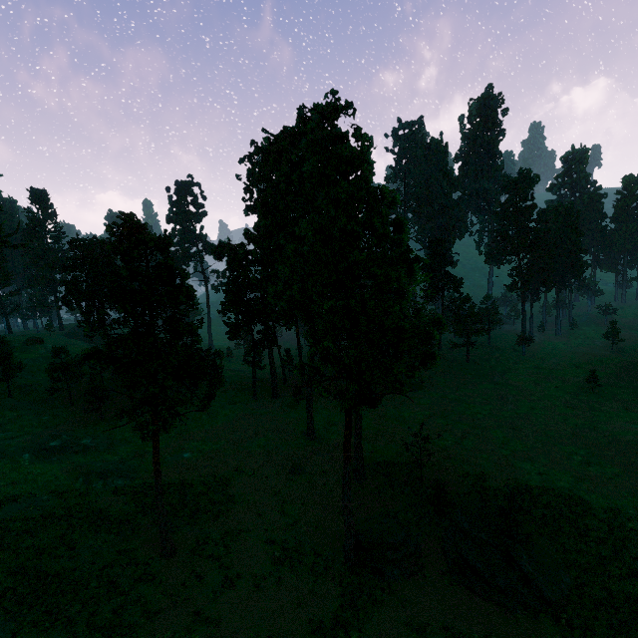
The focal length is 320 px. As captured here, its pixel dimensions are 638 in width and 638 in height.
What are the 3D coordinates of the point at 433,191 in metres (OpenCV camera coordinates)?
(28.27, -31.48, 79.00)

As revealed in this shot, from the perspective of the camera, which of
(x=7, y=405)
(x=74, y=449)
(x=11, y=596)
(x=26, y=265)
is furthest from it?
(x=26, y=265)

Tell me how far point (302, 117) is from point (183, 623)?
37.1 metres

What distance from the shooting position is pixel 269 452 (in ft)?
125

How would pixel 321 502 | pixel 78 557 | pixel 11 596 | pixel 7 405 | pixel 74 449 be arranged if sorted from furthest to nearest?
pixel 7 405 → pixel 74 449 → pixel 321 502 → pixel 78 557 → pixel 11 596

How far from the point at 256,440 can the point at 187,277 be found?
25.6 metres

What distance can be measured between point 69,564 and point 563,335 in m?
94.9

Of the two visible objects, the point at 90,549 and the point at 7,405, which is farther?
the point at 7,405

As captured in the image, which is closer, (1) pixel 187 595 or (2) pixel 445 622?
(2) pixel 445 622

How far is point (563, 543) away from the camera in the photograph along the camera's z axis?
24.1m

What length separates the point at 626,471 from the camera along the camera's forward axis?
31.0 metres

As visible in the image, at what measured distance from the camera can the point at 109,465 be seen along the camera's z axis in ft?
107

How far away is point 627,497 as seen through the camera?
2800cm

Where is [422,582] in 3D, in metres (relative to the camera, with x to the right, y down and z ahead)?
(7.15, 18.26, 22.09)

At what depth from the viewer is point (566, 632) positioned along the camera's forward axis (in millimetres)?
18688

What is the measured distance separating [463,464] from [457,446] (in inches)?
142

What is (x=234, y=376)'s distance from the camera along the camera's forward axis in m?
64.3

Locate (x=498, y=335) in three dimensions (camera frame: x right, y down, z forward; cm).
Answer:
(4315, 394, 7650)

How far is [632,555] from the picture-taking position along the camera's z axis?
2278cm

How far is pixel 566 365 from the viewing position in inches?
2375

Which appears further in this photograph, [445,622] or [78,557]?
[78,557]

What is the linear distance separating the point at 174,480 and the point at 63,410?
23.7 meters

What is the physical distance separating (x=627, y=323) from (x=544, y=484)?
73.5 m
